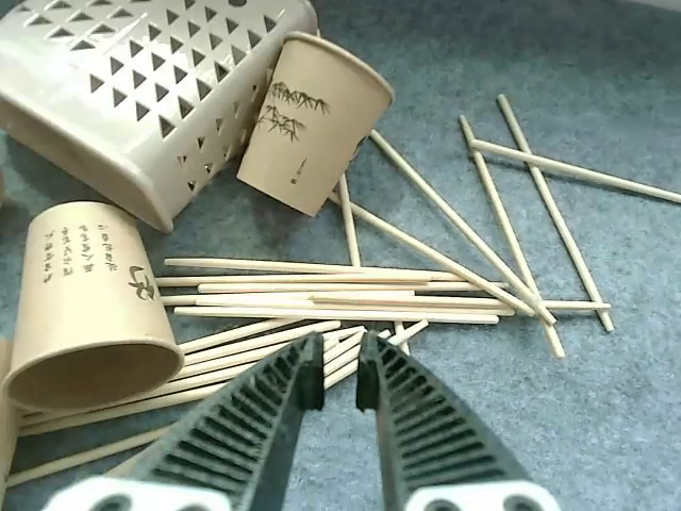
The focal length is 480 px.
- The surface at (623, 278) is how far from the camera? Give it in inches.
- 12.5 inches
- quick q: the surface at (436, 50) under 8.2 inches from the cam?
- no
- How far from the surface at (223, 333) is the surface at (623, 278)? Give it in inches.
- 10.1 inches
